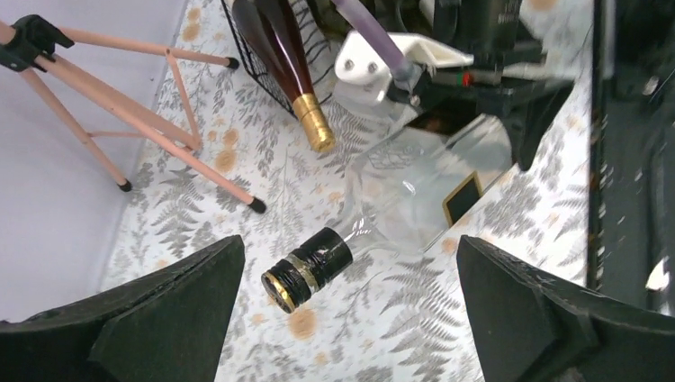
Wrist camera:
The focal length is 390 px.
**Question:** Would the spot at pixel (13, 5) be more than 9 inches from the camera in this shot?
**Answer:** Yes

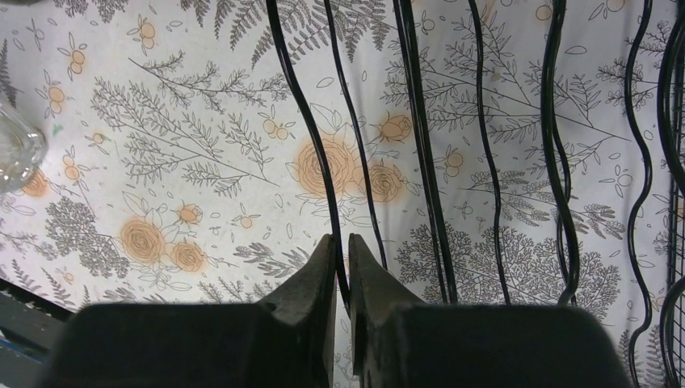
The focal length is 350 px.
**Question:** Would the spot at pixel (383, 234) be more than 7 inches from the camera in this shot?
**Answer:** Yes

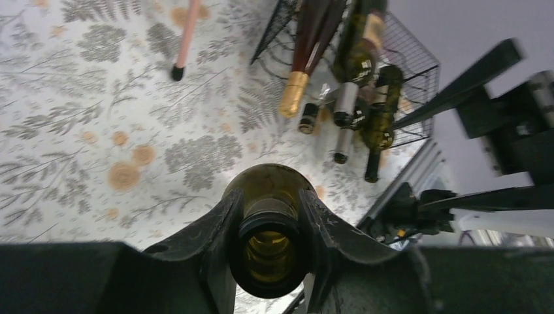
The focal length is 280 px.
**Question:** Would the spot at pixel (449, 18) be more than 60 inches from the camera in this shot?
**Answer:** No

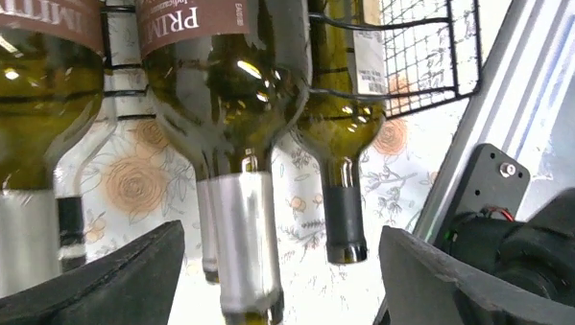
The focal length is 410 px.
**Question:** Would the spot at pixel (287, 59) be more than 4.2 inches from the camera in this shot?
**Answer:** Yes

